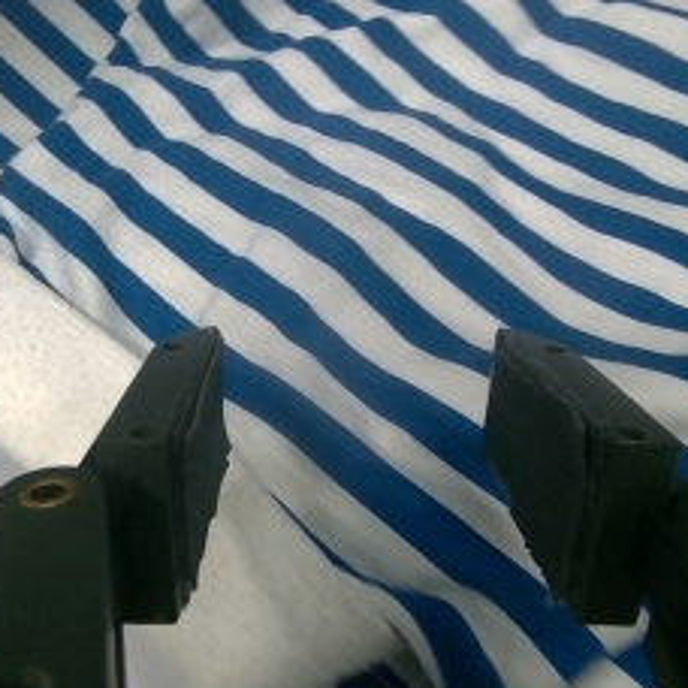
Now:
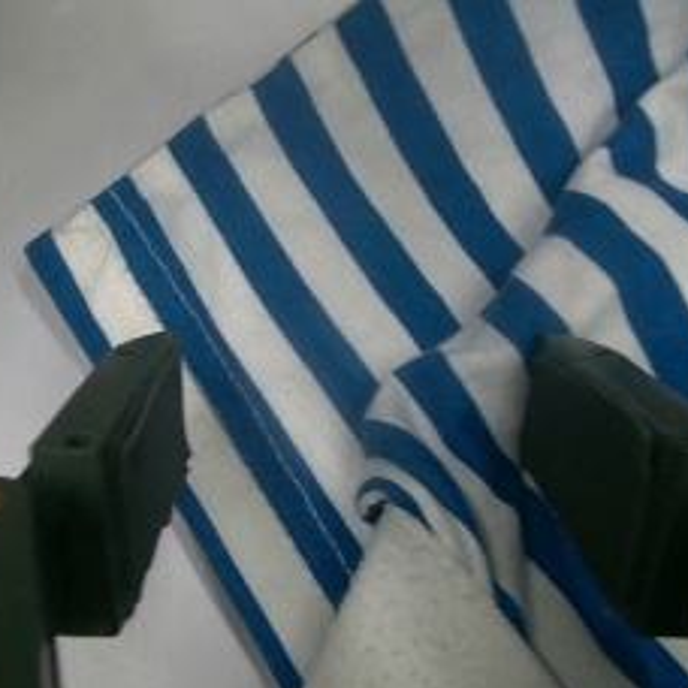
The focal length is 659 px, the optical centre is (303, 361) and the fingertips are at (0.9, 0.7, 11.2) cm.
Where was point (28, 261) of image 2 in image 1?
out of view
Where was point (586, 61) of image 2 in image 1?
[92, 26]
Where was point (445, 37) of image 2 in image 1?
[14, 38]
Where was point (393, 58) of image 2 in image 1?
out of view
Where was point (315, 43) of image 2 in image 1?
out of view
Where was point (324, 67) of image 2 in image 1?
out of view
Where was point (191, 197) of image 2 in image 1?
out of view
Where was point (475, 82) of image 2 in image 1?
[39, 55]
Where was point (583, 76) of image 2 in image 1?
[93, 33]
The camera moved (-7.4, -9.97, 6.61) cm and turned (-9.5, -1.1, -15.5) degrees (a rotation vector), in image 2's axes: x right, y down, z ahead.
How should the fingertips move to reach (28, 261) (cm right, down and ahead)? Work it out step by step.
In image 1: out of view, so can't triangulate
Depth ≈ 12.2 cm
Right of the camera = (x - centre x) × depth / focal length = (28 - 303) × 12.2 / 659 = -5.1 cm
Down from the camera = (y - centre y) × depth / focal length = (261 - 361) × 12.2 / 659 = -1.9 cm
Offset = (right, down, depth) - fingertips = (-5.1, -1.9, 12.2) - (0.9, 0.7, 11.2) = (-6.0, -2.6, 1.0) cm
Is that point where the fingertips would close? no
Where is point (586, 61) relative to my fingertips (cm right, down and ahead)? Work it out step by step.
In image 1: (92, 26)
Lens distortion: small
With the camera's turn undone = (92, 26) rotated by (9.5, 1.1, 15.5) degrees = (206, -172)
Parallax in x = 206 - 586 = -380 px
Pixels from centre = 206 - 303 = -97 px
Depth = (focal length × move right - pixels from centre × move ahead) / parallax = (659 × (-7.4) - (-97) × 6.61) / (-380) = (-4876.6 - (-641.17)) / (-380) = -4235.43 / (-380) = 11.1 cm
Right of the camera = (x - centre x) × depth / focal length = (586 - 303) × 11.1 / 659 = 4.8 cm
Down from the camera = (y - centre y) × depth / focal length = (61 - 361) × 11.1 / 659 = -5.1 cm
Offset = (right, down, depth) - fingertips = (4.8, -5.1, 11.1) - (0.9, 0.7, 11.2) = (3.9, -5.8, -0.1) cm
Is that point where the fingertips would close? no
